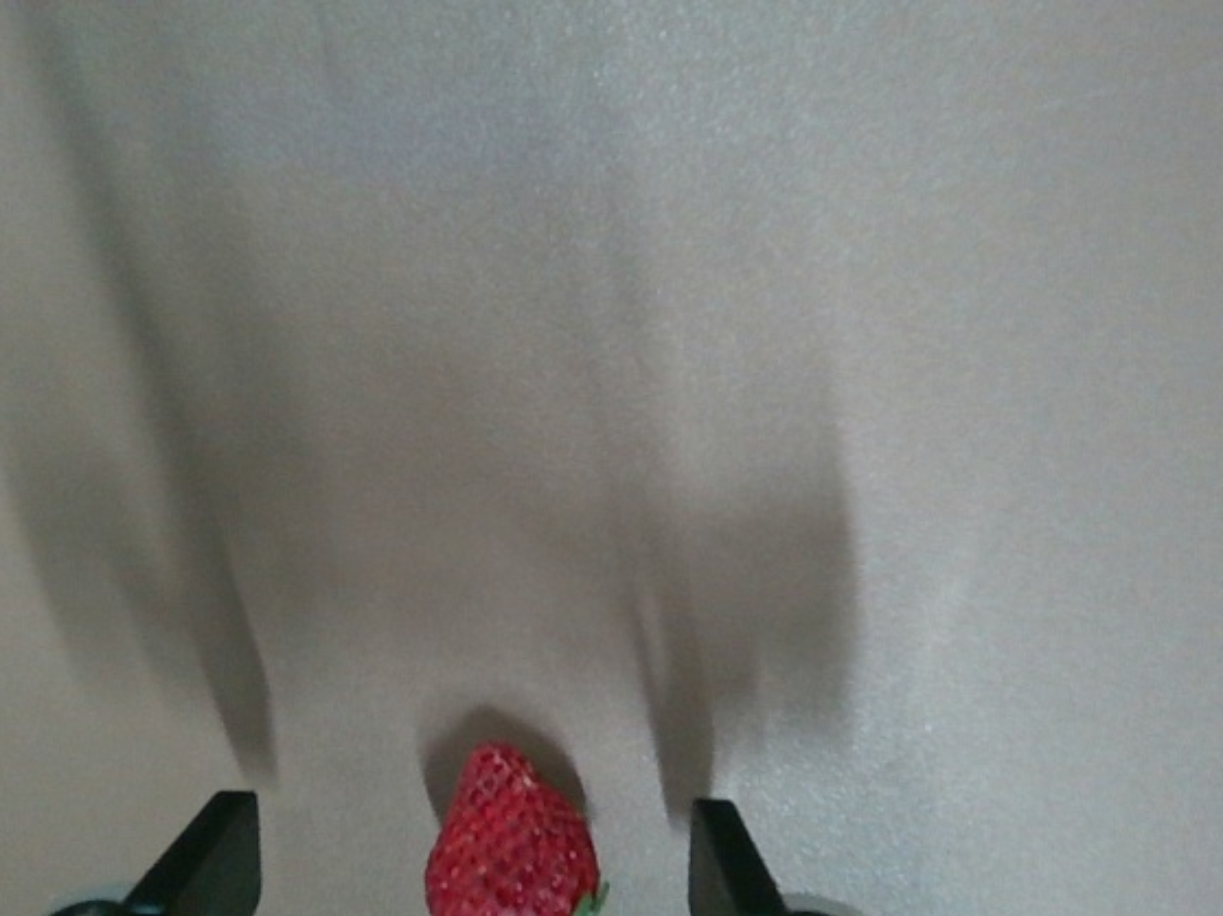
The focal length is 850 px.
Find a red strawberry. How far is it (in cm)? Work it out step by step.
Pixel: (511, 862)
Endpoints: (439, 835), (602, 899)
Size in the image = √((602 - 439)² + (899 - 835)²) = 175 px
Physical size ≈ 3.0 cm
Distance from the camera = focal length · physical size / size in the image = 850 · 3.0 / 175 = 14.6 cm
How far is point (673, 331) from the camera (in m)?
0.136
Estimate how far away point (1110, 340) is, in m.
0.128
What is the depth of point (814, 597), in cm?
14.4
